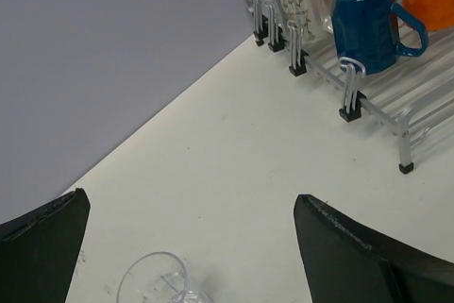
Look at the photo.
Input: Which side edge, left or right, could the blue mug reach only after the longer sideways trip?
Output: Left
Input: Which direction, right or left, do you sweep the blue mug to get it farther from the gripper, as the camera sees it?
Output: Right
